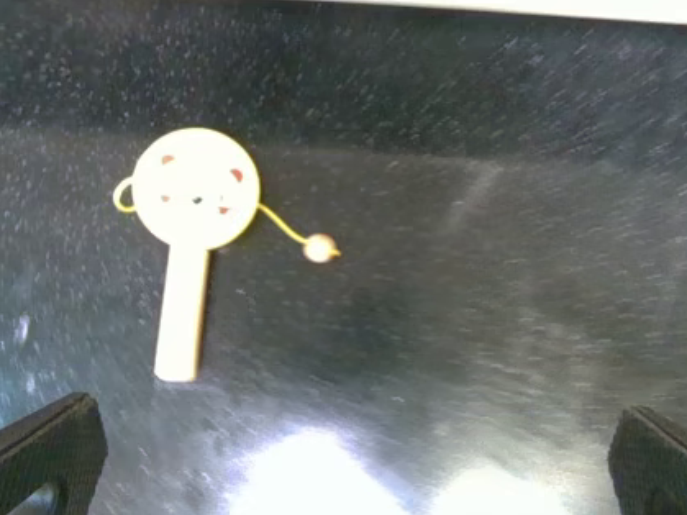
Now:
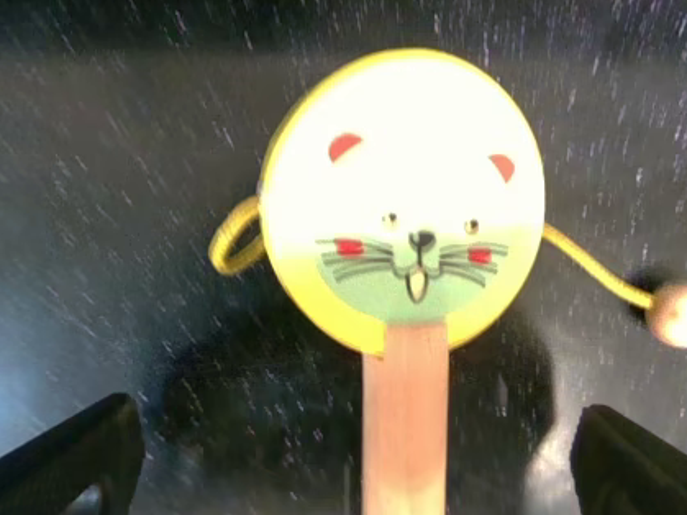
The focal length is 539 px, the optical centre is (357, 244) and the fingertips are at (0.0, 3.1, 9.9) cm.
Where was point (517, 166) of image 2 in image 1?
[244, 176]
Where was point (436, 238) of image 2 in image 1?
[203, 200]
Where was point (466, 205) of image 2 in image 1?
[219, 188]
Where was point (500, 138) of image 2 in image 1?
[236, 164]
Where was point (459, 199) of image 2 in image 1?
[216, 185]
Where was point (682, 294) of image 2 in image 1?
[314, 235]
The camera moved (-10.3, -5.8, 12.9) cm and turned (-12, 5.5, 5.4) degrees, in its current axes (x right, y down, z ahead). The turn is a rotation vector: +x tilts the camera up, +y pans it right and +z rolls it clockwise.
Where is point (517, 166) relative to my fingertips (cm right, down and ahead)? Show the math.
In image 1: (244, 176)
Lens distortion: small
Corrected for the turn = (244, 176) rotated by (12, -5.5, -5.4) degrees = (170, 68)
Disparity in x = 170 − 517 = -347 px
Pixels from centre = 170 − 357 = -187 px
Depth = (focal length × move right − pixels from centre × move ahead) / disparity = (539 × (-10.3) − (-187) × 12.9) / (-347) = (-5551.7 − (-2412.3)) / (-347) = -3139.4 / (-347) = 9.0 cm
Right of the camera = (x − centre x) × depth / focal length = (517 − 357) × 9.0 / 539 = 2.7 cm
Down from the camera = (y − centre y) × depth / focal length = (166 − 244) × 9.0 / 539 = -1.3 cm
From the fingertips = (right, down, depth) − fingertips = (2.7, -1.3, 9.0) − (0.0, 3.1, 9.9) = (2.7, -4.4, -0.9) cm
Between the fingers? no
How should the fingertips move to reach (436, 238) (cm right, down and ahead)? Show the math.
In image 1: (203, 200)
Lens distortion: small
Corrected for the turn = (203, 200) rotated by (12, -5.5, -5.4) degrees = (129, 98)
Disparity in x = 129 − 436 = -307 px
Pixels from centre = 129 − 357 = -228 px
Depth = (focal length × move right − pixels from centre × move ahead) / disparity = (539 × (-10.3) − (-228) × 12.9) / (-307) = (-5551.7 − (-2941.2)) / (-307) = -2610.5 / (-307) = 8.5 cm
Right of the camera = (x − centre x) × depth / focal length = (436 − 357) × 8.5 / 539 = 1.2 cm
Down from the camera = (y − centre y) × depth / focal length = (238 − 244) × 8.5 / 539 = -0.1 cm
From the fingertips = (right, down, depth) − fingertips = (1.2, -0.1, 8.5) − (0.0, 3.1, 9.9) = (1.2, -3.2, -1.4) cm
Between the fingers? no
